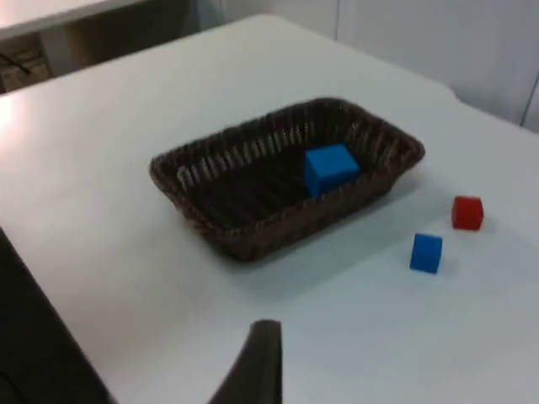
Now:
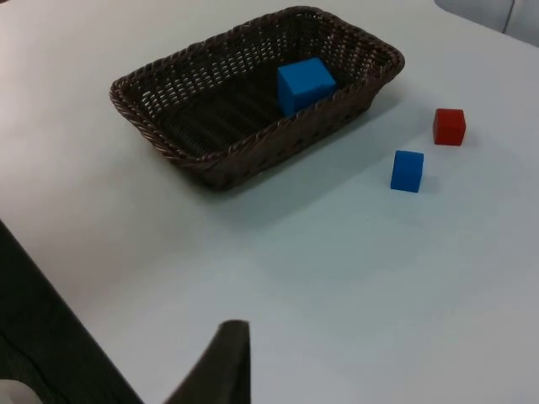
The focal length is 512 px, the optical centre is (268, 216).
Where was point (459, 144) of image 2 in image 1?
[477, 229]
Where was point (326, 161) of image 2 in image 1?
[347, 239]
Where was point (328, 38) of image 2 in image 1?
[353, 126]
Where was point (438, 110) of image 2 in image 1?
[456, 197]
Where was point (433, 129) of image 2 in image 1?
[451, 214]
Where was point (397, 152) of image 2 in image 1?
[417, 235]
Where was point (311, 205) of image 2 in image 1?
[332, 281]
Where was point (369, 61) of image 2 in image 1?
[391, 150]
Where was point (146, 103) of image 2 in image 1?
[181, 179]
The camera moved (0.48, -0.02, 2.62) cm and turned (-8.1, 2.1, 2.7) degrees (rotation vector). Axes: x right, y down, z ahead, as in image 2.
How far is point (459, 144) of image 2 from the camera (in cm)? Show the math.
In image 1: (477, 229)
Lens distortion: small
Corrected for the turn = (477, 229) rotated by (8.1, -2.1, -2.7) degrees = (456, 147)
Disparity in x = 456 - 459 = -3 px, too small to triangulate
Depth ~ 57.6 cm
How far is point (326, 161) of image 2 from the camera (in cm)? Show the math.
In image 1: (347, 239)
Lens distortion: small
Corrected for the turn = (347, 239) rotated by (8.1, -2.1, -2.7) degrees = (327, 163)
Disparity in y = 163 - 161 = 2 px, too small to triangulate
Depth ~ 56.8 cm
